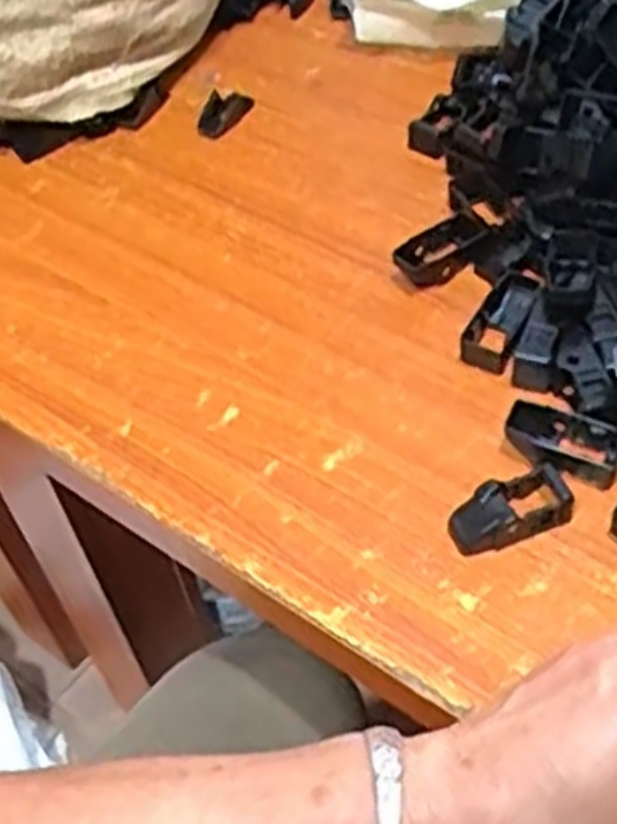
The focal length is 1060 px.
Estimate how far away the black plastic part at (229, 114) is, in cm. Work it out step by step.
Opposite edges: (236, 91), (212, 139)
Physical span: about 3.2 cm
Apparent span = sqrt((236 - 212)^2 + (139 - 91)^2) = 54 px
Distance from the camera = focal length * physical span / apparent span = 1060 * 3.2 / 54 = 62.8 cm
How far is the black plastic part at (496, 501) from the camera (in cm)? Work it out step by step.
Opposite edges: (448, 533), (568, 486)
Physical span: about 5.3 cm
Apparent span = sqrt((568 - 448)^2 + (533 - 486)^2) = 129 px
Distance from the camera = focal length * physical span / apparent span = 1060 * 5.3 / 129 = 43.6 cm
